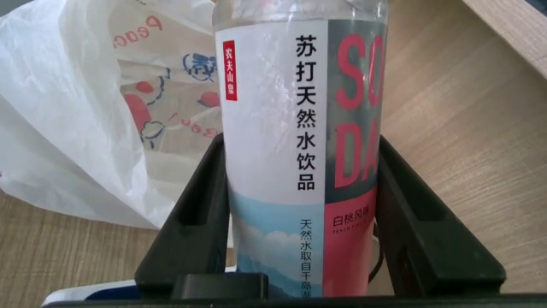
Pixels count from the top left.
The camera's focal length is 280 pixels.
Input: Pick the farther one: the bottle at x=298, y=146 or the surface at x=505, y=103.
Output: The surface at x=505, y=103
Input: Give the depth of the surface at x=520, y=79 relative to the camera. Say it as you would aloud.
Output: Thirty-four centimetres
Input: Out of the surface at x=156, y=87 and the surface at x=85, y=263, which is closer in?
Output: The surface at x=85, y=263
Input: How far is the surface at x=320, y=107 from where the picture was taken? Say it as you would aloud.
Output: Seven centimetres
